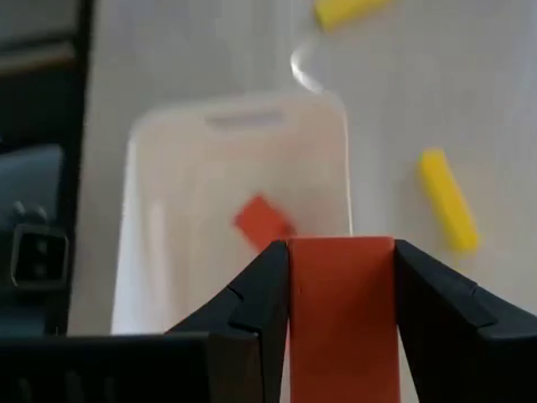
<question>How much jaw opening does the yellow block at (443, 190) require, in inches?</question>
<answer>0.8</answer>
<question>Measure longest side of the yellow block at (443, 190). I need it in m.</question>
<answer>0.075</answer>
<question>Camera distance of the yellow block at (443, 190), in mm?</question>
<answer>250</answer>
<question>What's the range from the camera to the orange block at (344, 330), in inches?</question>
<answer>3.5</answer>
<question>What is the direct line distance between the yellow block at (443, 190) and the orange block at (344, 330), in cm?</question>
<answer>18.4</answer>
